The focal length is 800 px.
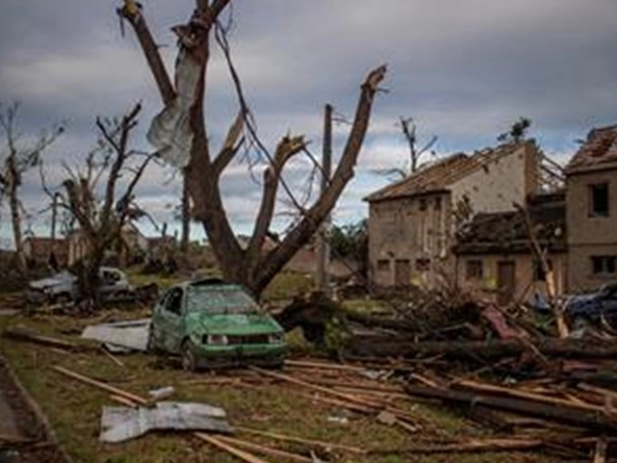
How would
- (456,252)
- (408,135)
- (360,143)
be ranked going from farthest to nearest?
(408,135)
(456,252)
(360,143)

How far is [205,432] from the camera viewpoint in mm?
9170

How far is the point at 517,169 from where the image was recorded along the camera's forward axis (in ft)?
150

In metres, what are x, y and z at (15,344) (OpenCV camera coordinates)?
(-7.23, 2.79, 19.89)

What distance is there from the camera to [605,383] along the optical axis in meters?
11.1

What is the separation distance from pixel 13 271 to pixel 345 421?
166 ft

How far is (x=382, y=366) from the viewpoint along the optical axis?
14140 millimetres

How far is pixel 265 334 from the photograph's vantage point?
14.6m

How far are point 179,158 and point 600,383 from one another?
10.8 meters

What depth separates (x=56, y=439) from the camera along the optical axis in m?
9.14

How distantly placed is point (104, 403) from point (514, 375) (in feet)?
20.9

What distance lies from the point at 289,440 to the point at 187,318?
22.1 feet

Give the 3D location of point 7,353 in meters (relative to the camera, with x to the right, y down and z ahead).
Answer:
(-6.73, 2.72, 18.07)

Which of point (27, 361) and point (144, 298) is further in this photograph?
point (144, 298)

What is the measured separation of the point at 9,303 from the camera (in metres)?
39.4

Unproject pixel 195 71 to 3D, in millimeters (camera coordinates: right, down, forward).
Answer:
(-2550, -3604, 18141)

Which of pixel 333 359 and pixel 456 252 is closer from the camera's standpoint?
pixel 333 359

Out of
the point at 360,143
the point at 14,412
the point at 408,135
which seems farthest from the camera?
the point at 408,135

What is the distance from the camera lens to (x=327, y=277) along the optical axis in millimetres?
29628

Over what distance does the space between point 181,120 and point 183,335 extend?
555 cm

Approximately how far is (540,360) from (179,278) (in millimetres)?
41066

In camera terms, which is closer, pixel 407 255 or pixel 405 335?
pixel 405 335

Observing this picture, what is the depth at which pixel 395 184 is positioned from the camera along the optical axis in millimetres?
48138
